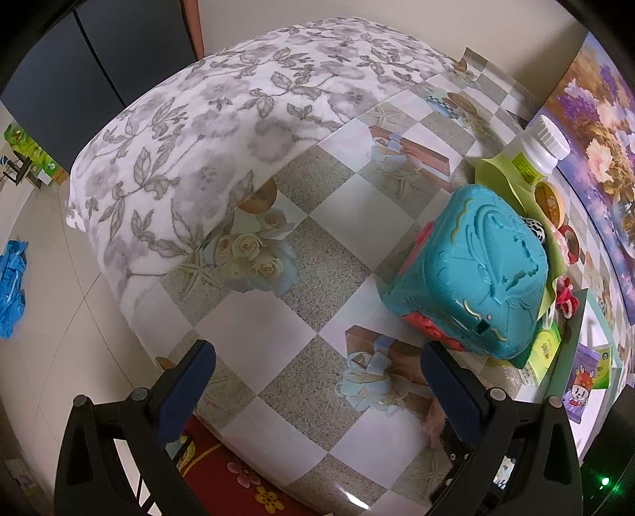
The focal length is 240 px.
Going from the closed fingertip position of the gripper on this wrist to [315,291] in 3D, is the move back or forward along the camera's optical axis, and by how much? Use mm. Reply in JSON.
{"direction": "forward", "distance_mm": 43}

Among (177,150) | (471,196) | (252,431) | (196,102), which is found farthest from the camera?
(196,102)

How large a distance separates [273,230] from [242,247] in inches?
1.05

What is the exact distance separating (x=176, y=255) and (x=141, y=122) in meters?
0.228

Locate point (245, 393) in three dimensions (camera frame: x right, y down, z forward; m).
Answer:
(-0.050, 0.085, 0.152)

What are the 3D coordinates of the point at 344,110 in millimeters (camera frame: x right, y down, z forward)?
(31, -178, 223)

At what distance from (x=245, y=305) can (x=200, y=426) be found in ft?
0.341

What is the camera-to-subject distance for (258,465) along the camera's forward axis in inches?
5.36

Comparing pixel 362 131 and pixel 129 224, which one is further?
pixel 362 131

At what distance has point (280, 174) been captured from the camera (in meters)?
0.197

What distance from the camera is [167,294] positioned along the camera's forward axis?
6.54 inches

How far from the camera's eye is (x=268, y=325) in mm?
166

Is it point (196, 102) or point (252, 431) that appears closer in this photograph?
point (252, 431)

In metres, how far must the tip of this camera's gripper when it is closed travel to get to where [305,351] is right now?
0.038

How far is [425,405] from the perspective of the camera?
0.155m

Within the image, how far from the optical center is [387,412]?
153mm

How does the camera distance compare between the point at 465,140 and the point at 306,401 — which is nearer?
the point at 306,401

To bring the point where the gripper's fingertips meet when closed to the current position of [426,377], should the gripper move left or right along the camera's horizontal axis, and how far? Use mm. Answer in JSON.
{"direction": "right", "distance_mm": 51}

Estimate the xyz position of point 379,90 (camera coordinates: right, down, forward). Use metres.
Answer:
(0.080, -0.232, 0.239)

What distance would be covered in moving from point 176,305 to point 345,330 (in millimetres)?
130

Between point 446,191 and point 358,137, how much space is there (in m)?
0.101

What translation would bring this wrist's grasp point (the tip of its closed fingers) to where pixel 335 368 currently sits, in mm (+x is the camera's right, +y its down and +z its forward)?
(13, 32, 30)

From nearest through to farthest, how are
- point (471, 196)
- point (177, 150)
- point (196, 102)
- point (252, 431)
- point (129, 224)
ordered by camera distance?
point (471, 196) < point (252, 431) < point (129, 224) < point (177, 150) < point (196, 102)

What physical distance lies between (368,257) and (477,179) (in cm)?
15.3

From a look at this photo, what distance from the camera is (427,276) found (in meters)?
0.097

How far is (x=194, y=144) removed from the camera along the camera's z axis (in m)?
0.204

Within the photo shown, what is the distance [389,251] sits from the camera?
184mm
